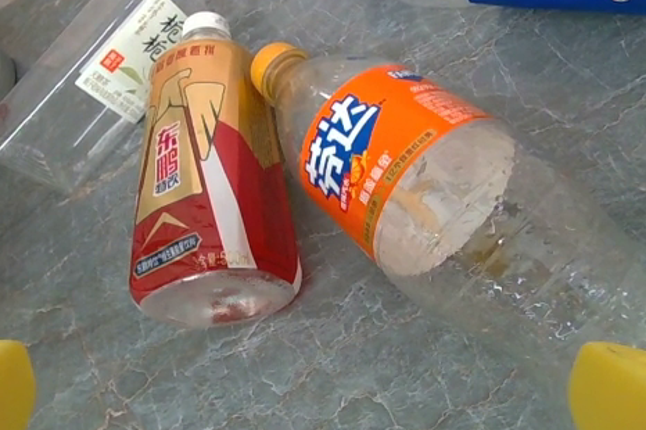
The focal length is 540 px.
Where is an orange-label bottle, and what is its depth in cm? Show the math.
Location: (384, 118)
Edges: (325, 209), (427, 82)
Span in the image = sqrt((427 - 325)^2 + (209 - 82)^2) = 163 px
Real span: about 6.2 cm
Depth = focal length * real span / span in the image = 540 * 6.2 / 163 = 20.5 cm
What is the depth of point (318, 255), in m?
0.263
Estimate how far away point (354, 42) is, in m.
0.319
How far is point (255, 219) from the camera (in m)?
0.233
